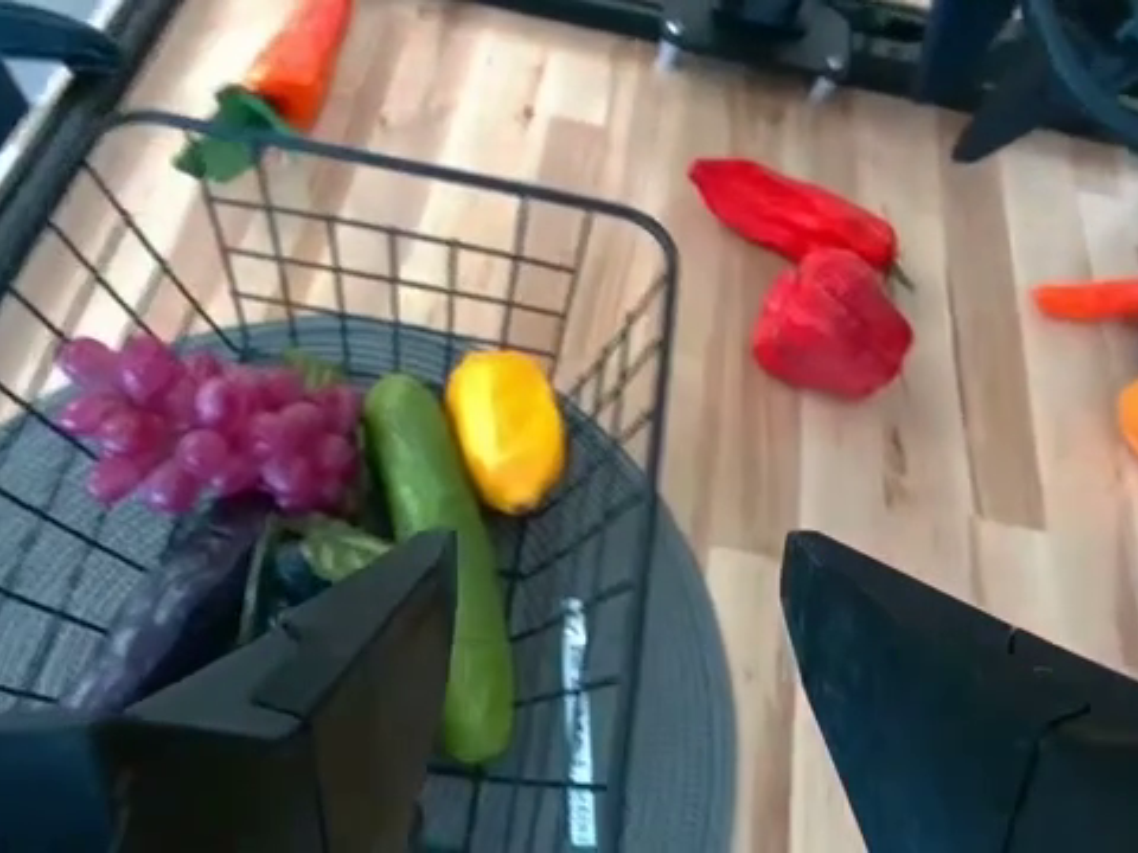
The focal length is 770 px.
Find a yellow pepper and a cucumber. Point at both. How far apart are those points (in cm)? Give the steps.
Yellow pepper: at (508, 427), depth ≈ 32.3 cm
Cucumber: at (480, 640), depth ≈ 29.3 cm
Gap across the image ≈ 8.2 cm
Depth gap = 32.3 − 29.3 = 3.0 cm
Total distance = √(gap across the image² + depth gap²) = √(8.2² + 3.0²) = 8.7 cm
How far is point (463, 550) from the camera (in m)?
0.303
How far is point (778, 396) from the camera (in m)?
0.402
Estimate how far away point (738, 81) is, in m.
0.505
